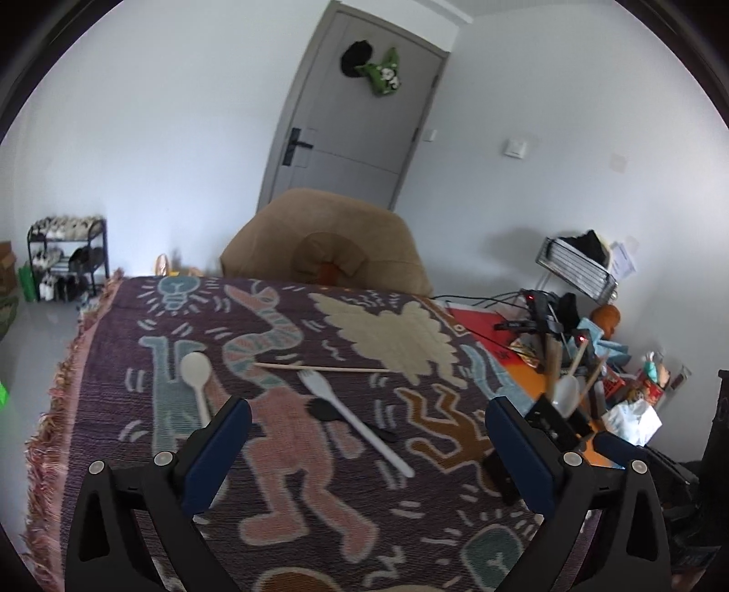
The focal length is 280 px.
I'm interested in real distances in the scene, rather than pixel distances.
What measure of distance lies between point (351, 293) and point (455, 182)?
1054mm

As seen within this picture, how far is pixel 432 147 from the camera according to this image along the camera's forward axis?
1.423 m

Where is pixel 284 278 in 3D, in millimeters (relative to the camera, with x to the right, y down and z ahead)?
(-213, -99, 704)

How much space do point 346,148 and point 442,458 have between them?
1.651 meters

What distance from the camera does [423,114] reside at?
145.2cm

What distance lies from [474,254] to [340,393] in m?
1.051

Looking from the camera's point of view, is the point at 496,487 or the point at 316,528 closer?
the point at 316,528

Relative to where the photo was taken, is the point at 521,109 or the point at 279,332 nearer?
the point at 279,332

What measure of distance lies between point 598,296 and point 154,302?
0.994 metres

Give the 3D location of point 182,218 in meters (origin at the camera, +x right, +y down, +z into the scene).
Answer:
(-1.056, -0.565, 1.289)

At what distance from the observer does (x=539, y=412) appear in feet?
0.775

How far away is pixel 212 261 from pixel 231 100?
973 mm

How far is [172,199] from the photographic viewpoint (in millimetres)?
1198

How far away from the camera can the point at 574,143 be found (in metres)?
0.675

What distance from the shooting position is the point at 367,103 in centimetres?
130.4

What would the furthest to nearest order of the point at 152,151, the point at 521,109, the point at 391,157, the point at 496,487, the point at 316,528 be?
the point at 391,157 > the point at 152,151 > the point at 521,109 > the point at 496,487 > the point at 316,528

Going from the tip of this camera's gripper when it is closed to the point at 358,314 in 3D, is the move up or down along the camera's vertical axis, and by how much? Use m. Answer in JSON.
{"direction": "up", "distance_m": 0.038}

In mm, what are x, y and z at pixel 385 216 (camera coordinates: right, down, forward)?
(53, -281, 749)

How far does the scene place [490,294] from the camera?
42.83 inches

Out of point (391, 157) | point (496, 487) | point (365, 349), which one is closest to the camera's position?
point (496, 487)

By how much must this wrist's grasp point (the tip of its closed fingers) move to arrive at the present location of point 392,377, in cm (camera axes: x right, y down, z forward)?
(3.6, 5.1, 25.6)

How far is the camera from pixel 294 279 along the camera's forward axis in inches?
28.31

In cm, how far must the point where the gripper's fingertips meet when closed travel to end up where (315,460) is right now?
15.8

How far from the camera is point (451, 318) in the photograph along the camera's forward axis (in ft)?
2.019

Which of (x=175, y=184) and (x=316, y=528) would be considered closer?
(x=316, y=528)

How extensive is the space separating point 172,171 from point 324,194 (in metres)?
1.115

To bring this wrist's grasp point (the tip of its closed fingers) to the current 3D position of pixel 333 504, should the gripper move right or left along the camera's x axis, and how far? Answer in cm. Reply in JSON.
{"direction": "left", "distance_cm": 2.9}
